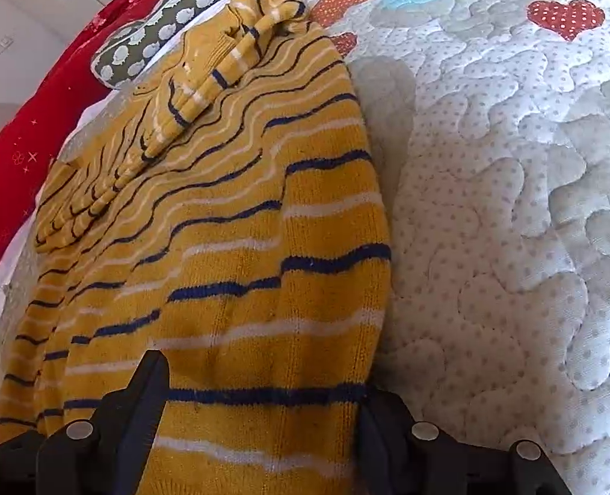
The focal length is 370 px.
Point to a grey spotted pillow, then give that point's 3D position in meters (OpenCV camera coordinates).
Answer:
(159, 26), at (-0.268, -0.442, 0.594)

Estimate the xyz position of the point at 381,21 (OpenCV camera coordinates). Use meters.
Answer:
(0.054, -0.143, 0.201)

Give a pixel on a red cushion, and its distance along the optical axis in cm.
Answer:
(15, 173), 64.0 cm

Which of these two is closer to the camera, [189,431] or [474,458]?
[474,458]

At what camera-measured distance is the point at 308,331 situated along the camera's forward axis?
0.348ft

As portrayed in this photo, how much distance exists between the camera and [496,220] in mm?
104

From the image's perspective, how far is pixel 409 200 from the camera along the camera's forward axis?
0.422ft

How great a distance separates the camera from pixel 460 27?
0.521 feet

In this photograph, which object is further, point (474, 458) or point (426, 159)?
point (426, 159)

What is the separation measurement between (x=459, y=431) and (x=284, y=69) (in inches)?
8.70

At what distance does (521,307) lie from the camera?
87mm

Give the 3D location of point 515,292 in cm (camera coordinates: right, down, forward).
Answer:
(5.9, 1.2, 9.0)

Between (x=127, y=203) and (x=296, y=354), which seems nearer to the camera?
(x=296, y=354)

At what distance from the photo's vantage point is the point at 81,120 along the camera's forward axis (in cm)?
69.0

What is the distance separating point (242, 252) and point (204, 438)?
0.070 meters

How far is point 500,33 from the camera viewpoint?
0.140 m

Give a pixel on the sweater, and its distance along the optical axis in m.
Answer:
(233, 268), 0.135 m

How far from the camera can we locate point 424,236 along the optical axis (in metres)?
0.117

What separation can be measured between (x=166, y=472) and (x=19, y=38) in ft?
8.576

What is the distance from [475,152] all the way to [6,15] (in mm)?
2733

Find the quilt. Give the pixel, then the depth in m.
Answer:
(557, 207), 0.092 m
